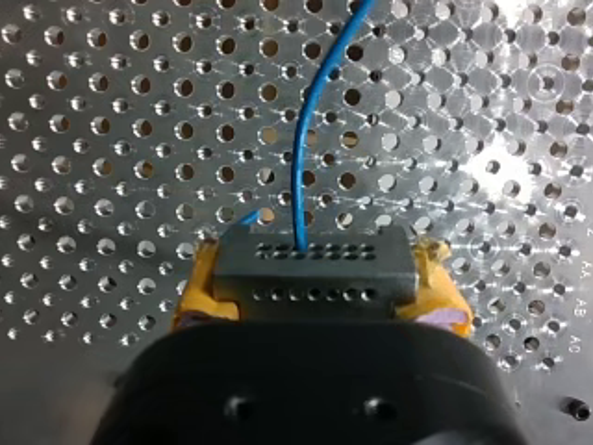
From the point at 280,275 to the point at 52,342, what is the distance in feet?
0.742

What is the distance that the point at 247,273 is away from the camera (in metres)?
0.118

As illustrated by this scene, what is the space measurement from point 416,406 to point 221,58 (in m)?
0.222

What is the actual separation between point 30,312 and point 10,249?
0.116 feet

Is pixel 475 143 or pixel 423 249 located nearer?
pixel 423 249

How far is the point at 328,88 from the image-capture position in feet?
0.867

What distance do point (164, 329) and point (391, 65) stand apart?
17.6 cm

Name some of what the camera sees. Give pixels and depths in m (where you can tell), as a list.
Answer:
- blue cable (297, 147)
- perforated table (62, 139): 0.275 m
- dark grey connector (315, 267): 0.119 m

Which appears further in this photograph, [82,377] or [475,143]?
[82,377]

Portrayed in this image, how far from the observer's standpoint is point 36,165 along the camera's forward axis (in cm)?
27.8

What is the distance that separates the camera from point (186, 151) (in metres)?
0.273

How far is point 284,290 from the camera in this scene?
11.8 centimetres

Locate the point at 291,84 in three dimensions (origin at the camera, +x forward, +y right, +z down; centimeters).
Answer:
(26.4, -0.2, -6.5)

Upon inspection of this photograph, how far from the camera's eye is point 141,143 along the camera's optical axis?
27.3cm

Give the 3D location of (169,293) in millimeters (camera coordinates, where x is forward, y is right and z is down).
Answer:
(289, -66, 37)

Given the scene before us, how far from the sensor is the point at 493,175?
269 millimetres

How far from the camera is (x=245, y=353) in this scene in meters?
0.082

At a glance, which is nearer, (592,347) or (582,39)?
(582,39)
